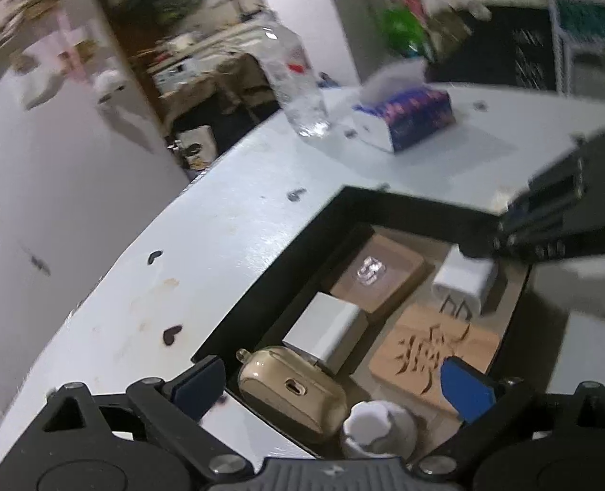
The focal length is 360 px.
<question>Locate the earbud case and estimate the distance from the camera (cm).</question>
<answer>(288,390), 20.2 centimetres</answer>
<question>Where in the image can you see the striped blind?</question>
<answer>Can't see any striped blind</answer>
